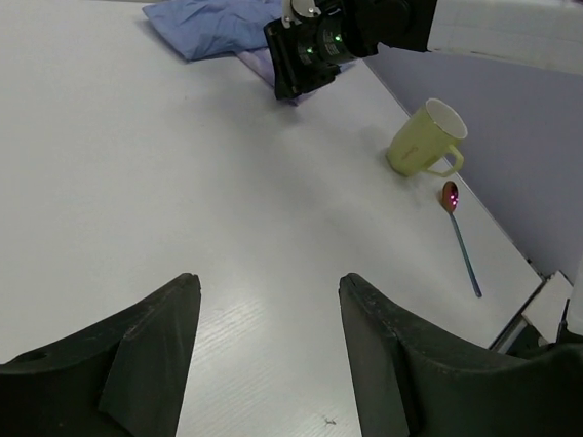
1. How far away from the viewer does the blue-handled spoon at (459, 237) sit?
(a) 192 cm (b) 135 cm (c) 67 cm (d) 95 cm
c
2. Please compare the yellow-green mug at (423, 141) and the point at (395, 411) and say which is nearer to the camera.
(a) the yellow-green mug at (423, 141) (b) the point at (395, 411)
b
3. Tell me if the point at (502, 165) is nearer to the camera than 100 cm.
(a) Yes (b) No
a
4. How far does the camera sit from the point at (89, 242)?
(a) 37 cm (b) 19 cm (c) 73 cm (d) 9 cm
a
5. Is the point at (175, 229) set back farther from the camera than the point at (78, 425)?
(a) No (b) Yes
b
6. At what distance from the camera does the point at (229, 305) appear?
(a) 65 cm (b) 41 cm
b
